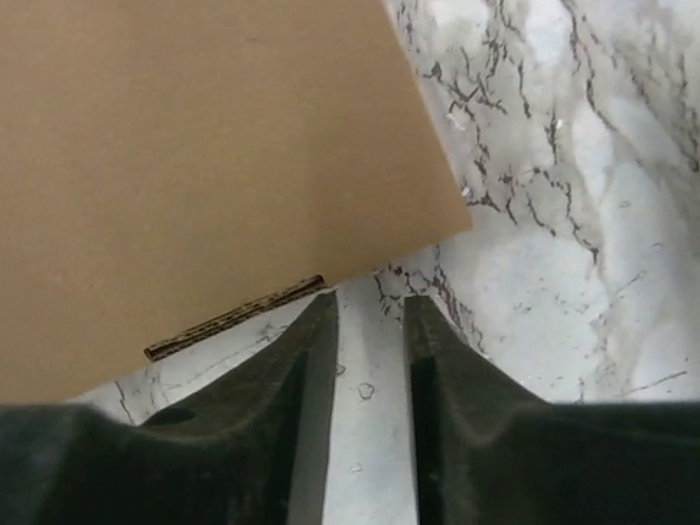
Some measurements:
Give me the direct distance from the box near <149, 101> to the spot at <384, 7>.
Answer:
I get 68 mm.
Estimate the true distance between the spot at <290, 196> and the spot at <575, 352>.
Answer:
They're about 107 mm apart.
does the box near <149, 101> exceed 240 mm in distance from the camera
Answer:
No
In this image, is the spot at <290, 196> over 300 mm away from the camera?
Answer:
No
